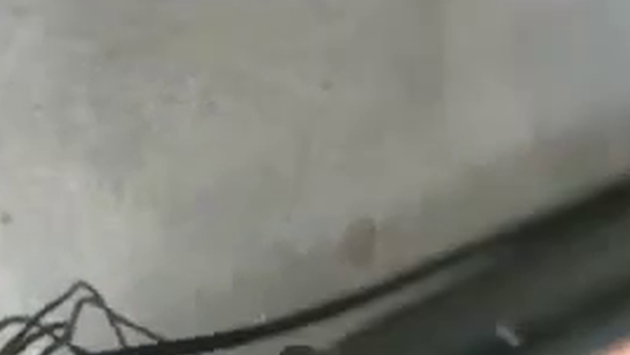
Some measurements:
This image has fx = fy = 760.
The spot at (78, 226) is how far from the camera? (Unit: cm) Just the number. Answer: 99.9
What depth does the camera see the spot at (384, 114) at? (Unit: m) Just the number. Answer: 1.029
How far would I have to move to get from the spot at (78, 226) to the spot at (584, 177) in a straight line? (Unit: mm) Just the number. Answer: 671
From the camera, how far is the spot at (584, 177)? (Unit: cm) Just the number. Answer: 103.6
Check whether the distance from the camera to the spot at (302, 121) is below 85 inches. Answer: yes
